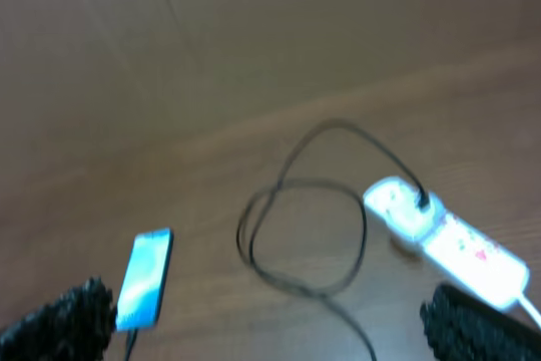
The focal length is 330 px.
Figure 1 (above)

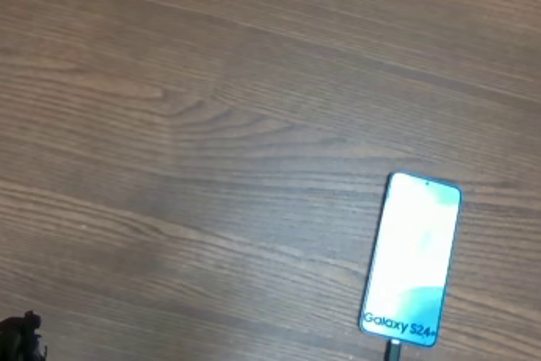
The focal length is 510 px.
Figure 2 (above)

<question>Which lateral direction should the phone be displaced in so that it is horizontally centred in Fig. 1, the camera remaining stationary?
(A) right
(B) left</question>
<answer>A</answer>
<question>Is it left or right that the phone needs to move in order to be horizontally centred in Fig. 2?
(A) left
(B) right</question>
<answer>A</answer>
